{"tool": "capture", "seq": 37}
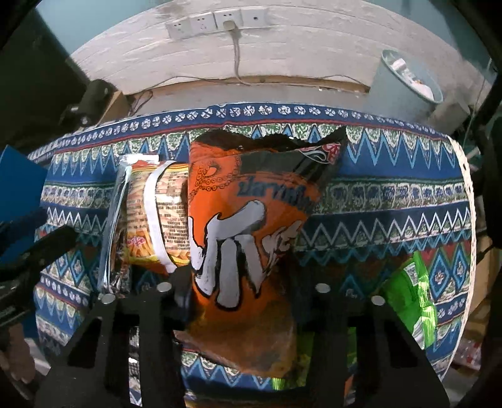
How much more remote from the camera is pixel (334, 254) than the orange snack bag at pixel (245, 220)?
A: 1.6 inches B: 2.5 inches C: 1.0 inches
B

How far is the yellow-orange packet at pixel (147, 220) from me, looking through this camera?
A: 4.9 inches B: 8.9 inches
A

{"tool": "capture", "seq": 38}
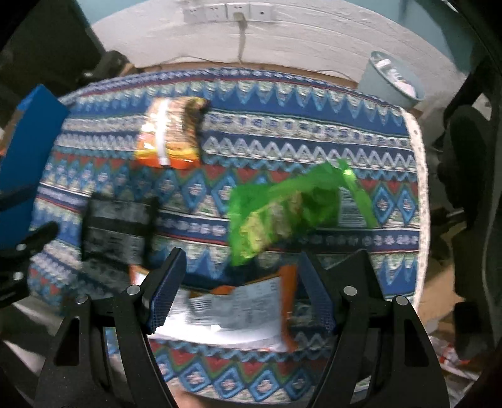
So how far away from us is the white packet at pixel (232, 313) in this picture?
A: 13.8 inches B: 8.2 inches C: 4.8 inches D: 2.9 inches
C

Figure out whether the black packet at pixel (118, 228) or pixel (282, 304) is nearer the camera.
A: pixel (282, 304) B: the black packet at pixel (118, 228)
A

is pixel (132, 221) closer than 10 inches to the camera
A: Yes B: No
A

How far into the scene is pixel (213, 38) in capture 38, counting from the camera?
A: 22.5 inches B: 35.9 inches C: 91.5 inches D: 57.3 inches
A

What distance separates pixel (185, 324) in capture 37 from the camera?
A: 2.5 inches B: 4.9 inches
A

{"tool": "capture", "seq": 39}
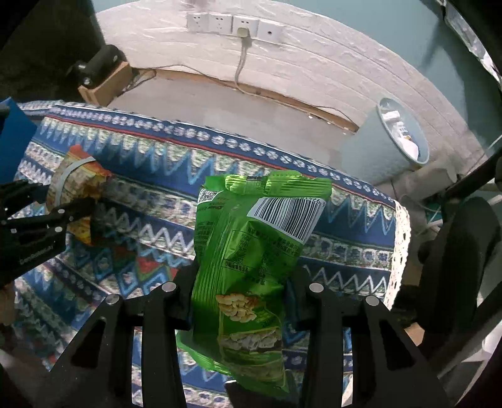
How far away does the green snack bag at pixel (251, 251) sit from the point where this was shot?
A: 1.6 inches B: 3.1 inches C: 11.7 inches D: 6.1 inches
B

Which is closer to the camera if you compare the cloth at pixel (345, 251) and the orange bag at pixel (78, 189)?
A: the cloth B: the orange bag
B

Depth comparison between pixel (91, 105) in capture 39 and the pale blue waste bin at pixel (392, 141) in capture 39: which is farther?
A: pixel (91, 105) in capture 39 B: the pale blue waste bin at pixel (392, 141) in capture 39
B

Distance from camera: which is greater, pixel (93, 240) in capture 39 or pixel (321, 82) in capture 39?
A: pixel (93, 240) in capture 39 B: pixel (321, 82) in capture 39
B

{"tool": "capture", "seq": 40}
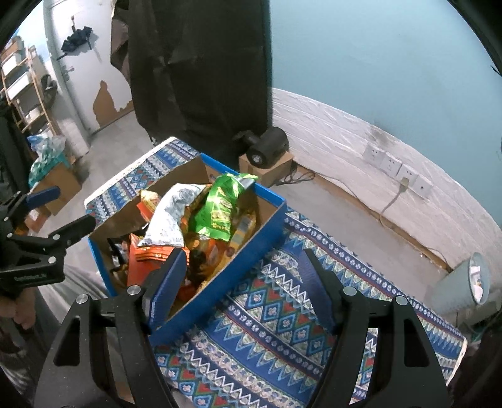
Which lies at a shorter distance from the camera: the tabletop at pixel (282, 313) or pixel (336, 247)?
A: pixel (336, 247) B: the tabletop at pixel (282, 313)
B

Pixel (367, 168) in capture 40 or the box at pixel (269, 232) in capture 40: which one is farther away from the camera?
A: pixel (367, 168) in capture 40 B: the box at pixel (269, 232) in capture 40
A

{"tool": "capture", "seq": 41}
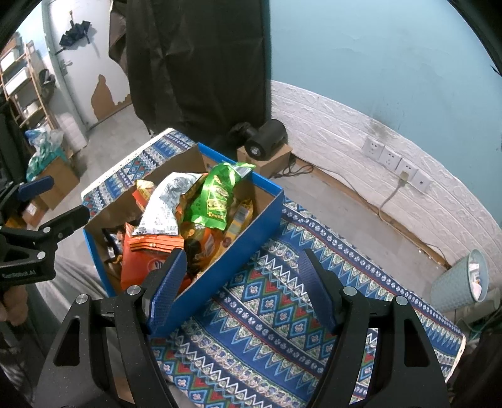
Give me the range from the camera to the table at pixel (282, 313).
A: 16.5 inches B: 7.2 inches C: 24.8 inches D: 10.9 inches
D

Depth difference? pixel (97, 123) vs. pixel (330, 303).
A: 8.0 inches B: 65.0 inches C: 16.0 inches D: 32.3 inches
B

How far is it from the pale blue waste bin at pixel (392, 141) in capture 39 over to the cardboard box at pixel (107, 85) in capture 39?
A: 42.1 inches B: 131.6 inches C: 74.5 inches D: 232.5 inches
A

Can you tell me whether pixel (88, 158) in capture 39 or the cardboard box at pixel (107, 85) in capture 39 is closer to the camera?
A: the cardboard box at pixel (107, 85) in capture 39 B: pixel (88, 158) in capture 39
B

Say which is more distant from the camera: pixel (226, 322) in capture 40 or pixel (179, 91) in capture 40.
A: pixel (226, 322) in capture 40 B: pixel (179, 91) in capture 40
B

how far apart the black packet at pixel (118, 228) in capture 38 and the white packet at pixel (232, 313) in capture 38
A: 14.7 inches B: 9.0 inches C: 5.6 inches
C

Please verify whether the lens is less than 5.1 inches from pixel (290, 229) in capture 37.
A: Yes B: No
A

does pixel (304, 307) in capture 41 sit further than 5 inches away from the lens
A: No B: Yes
B

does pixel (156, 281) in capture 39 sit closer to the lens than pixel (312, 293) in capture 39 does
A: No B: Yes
A

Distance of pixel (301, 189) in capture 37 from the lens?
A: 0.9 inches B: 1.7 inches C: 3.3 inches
C

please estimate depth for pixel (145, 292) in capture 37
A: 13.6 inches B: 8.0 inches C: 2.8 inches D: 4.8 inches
C

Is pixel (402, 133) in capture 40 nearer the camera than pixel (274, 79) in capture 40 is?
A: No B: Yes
B

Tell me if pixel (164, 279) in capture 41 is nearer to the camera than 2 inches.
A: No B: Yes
A

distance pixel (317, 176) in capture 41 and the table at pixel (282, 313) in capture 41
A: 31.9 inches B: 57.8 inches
A

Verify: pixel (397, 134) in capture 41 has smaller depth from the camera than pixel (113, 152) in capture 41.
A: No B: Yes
B

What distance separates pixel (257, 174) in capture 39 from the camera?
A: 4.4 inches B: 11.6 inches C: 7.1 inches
C

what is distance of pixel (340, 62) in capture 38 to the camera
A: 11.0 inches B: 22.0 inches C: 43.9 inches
B

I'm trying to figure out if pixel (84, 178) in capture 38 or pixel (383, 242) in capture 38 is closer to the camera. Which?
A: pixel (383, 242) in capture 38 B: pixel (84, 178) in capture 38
A

